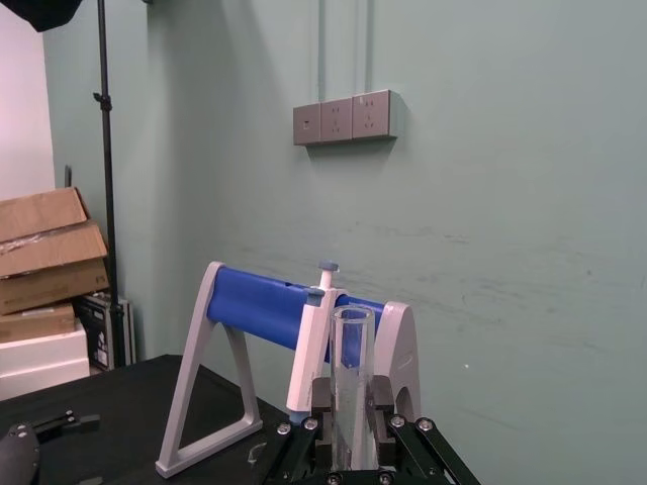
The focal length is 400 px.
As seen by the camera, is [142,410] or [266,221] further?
[266,221]

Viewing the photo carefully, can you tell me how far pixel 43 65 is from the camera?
7.348 ft

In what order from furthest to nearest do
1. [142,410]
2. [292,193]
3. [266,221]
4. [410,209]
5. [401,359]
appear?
[266,221] > [292,193] > [410,209] > [142,410] > [401,359]

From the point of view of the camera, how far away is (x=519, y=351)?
0.675 metres

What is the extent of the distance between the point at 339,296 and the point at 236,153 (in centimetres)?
85.0

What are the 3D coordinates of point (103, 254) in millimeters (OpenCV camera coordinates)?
(-976, 23, 1725)

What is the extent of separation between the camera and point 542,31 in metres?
0.616

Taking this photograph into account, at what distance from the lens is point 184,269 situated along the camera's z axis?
4.586 feet

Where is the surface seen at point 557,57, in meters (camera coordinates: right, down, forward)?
(0.353, -0.295, 0.605)

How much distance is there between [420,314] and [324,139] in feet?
1.395

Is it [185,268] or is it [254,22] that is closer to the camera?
[254,22]

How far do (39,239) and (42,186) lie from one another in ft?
3.081

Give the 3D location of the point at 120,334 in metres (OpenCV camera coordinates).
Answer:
(-0.672, 0.281, 1.287)

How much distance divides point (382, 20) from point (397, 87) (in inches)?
5.57

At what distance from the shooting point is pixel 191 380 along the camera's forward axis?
521 mm

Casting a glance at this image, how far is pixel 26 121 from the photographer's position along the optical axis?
7.265ft

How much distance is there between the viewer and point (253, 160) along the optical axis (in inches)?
43.03

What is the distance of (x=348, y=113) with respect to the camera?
2.702 ft

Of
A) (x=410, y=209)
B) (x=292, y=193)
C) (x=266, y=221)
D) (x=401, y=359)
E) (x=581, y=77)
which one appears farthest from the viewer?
(x=266, y=221)

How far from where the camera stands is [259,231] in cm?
110.3

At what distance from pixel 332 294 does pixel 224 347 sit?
39.28 inches

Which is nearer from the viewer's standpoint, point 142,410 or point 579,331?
point 579,331

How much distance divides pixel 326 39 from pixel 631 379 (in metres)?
0.859
